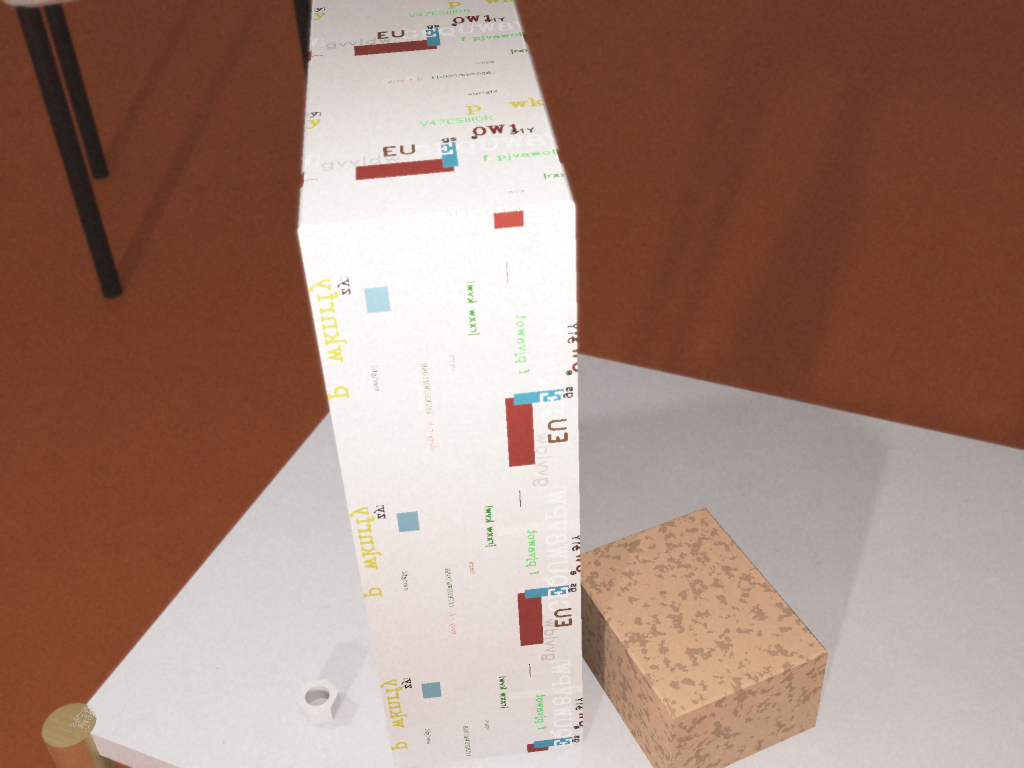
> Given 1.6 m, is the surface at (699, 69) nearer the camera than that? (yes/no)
no
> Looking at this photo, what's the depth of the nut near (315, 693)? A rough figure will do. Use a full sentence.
From the lens, the nut near (315, 693) is about 0.42 m away.
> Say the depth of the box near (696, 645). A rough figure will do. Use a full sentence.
The photo places the box near (696, 645) at a depth of 0.38 m.
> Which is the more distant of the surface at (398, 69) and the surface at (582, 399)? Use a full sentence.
Of the surface at (398, 69) and the surface at (582, 399), the one sitting further away is the surface at (582, 399).
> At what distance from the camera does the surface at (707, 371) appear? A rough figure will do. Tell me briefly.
The depth of the surface at (707, 371) is 1.56 m.
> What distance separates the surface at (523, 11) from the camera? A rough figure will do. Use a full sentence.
The photo places the surface at (523, 11) at a depth of 2.54 m.
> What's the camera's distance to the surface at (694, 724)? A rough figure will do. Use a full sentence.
From the look of it, the surface at (694, 724) is 0.37 m from the camera.
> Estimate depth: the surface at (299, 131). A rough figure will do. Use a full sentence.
Seen from the camera, the surface at (299, 131) lies at a depth of 2.15 m.
